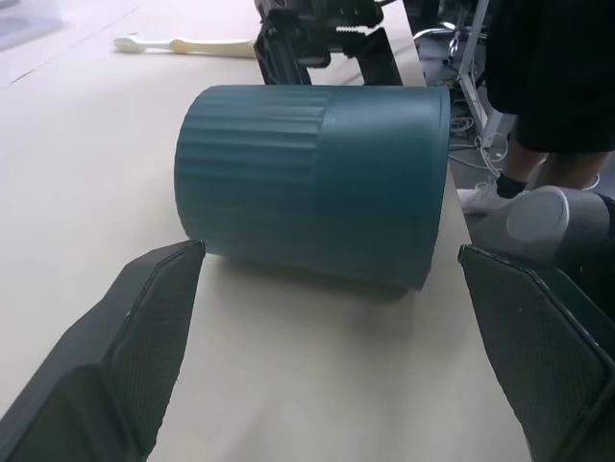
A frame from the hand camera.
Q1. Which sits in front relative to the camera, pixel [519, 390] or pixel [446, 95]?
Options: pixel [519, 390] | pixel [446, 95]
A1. pixel [519, 390]

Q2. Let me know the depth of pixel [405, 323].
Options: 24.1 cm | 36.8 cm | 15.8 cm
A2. 15.8 cm

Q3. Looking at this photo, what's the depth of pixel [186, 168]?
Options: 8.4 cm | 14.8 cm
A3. 14.8 cm

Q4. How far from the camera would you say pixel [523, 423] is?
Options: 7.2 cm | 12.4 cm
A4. 7.2 cm

